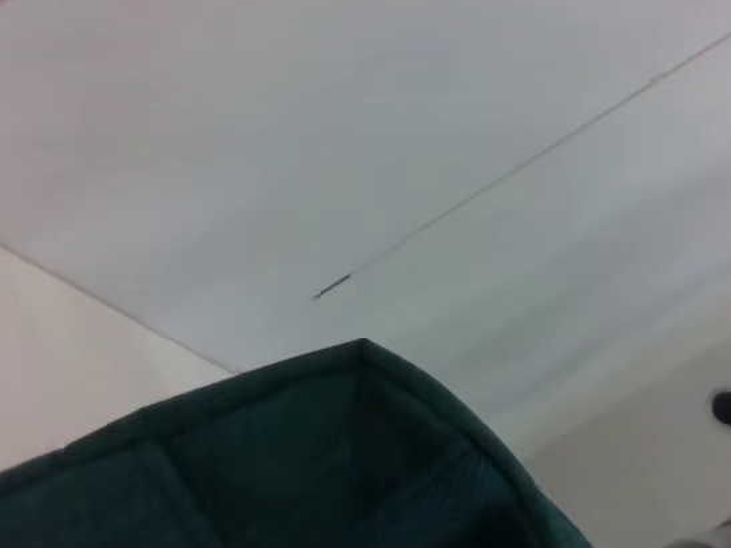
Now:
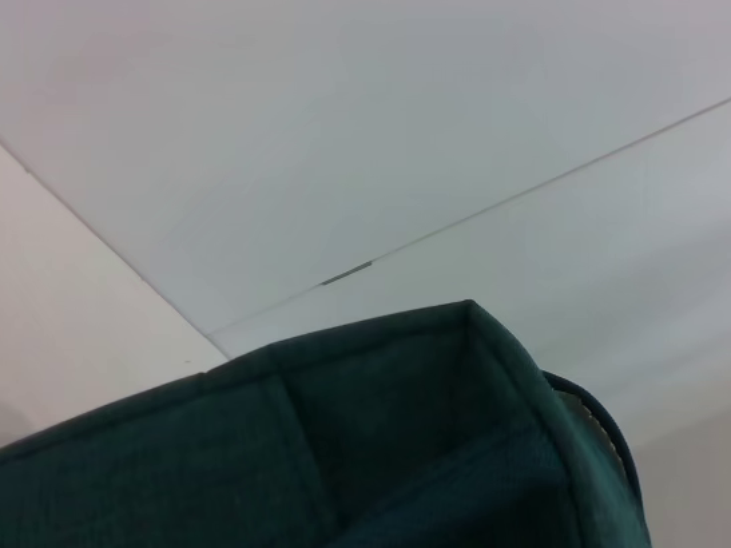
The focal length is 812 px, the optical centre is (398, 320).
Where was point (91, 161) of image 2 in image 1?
[72, 244]
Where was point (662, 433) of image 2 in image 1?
[671, 368]
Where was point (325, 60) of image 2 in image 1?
[261, 127]
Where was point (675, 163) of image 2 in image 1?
[614, 142]
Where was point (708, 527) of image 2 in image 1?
[726, 451]
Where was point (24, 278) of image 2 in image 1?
[29, 364]
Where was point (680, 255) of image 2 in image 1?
[643, 216]
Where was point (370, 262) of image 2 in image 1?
[350, 274]
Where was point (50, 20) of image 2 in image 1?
[13, 146]
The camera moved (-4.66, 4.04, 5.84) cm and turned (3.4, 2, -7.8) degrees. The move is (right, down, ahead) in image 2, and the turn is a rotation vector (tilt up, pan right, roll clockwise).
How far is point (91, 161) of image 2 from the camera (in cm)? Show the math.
Same point in image 1: (72, 244)
Lens distortion: small
With the camera's turn undone = (72, 244) rotated by (-3.4, -2, 7.8) degrees = (51, 246)
Parallax in y = 246 − 161 = 85 px
Pixels from centre = 246 − 320 = -74 px
Depth = (focal length × move down − pixels from centre × move ahead) ÷ parallax = (812 × 4.04 − (-74) × 5.84) ÷ 85 = (3280.48 − (-432.16)) ÷ 85 = 3712.64 ÷ 85 = 43.7 cm
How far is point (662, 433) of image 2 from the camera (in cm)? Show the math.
Same point in image 1: (671, 368)
Lens distortion: small
With the camera's turn undone = (671, 368) rotated by (-3.4, -2, 7.8) degrees = (629, 450)
Parallax in x = 629 − 662 = -33 px
Pixels from centre = 629 − 398 = 231 px
Depth = (focal length × move right − pixels from centre × move ahead) ÷ parallax = (812 × (-4.66) − 231 × 5.84) ÷ (-33) = (-3783.92 − 1349.04) ÷ (-33) = -5132.96 ÷ (-33) = 155.5 cm
